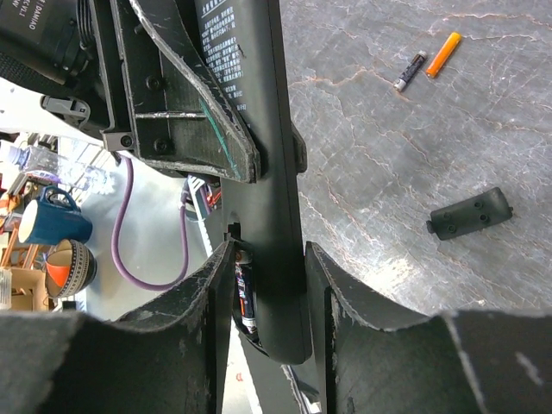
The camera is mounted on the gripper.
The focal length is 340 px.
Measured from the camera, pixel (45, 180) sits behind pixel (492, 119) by 38.5 centimetres.
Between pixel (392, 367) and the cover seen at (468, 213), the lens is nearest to pixel (392, 367).
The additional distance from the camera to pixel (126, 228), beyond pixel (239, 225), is 48.8 centimetres.
